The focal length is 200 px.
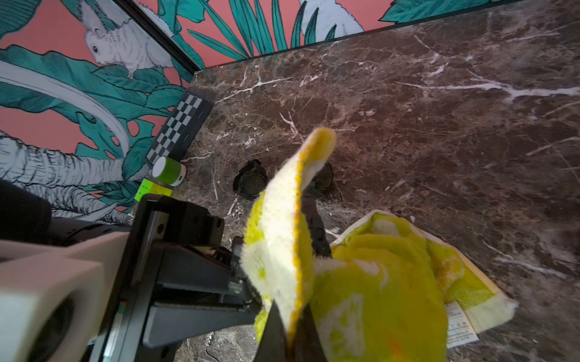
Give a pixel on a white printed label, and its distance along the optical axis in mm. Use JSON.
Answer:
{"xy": [461, 325], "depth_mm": 209}

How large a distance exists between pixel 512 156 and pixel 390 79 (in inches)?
7.72

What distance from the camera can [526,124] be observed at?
9.46 inches

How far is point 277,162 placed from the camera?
0.409 m

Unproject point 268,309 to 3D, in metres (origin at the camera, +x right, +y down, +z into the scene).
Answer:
(-0.007, 0.044, 0.079)

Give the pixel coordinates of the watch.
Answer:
(250, 183)

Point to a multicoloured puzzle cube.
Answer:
(152,189)

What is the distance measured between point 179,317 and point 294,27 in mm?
568

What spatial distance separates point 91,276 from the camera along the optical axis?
0.066 m

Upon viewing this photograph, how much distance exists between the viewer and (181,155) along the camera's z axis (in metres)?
0.581

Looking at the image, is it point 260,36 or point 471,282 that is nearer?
point 471,282

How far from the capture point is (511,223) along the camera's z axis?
0.220 metres

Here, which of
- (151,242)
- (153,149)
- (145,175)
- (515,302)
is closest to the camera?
(151,242)

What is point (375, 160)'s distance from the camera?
314 mm

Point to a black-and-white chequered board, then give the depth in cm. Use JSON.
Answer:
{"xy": [178, 128], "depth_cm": 57.8}

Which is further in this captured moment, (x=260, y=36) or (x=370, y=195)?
(x=260, y=36)

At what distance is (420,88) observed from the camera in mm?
316

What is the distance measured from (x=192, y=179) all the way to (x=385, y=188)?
0.452m

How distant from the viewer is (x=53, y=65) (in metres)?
0.496

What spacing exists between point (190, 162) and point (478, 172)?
23.24 inches

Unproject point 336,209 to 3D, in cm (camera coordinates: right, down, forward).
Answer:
(7.8, 3.4, 31.8)
